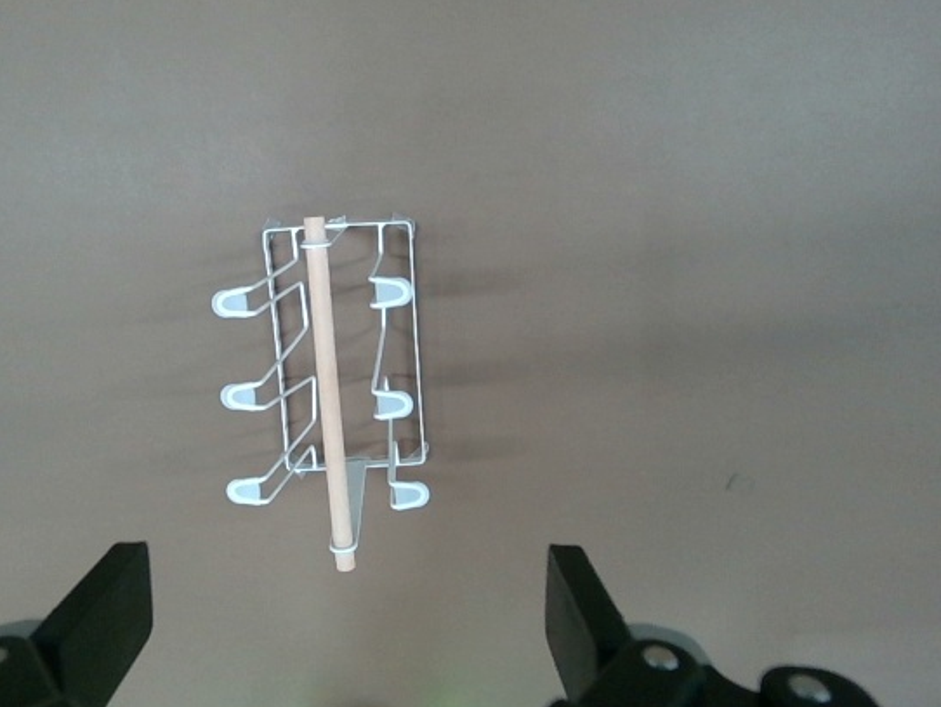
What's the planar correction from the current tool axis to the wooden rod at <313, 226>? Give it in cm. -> left 3.9; up 10.5
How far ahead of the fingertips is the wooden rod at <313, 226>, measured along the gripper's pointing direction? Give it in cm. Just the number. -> 27.4
